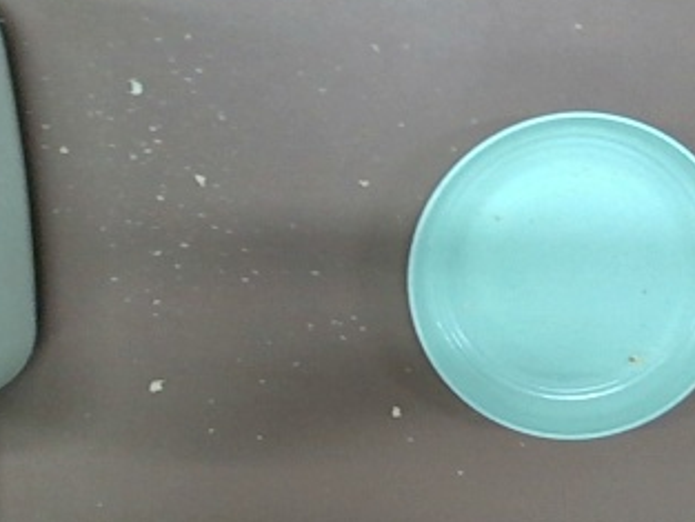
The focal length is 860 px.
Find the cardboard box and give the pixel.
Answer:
cardboard box not found
Do you see a pale green plate anywhere?
Answer:
yes
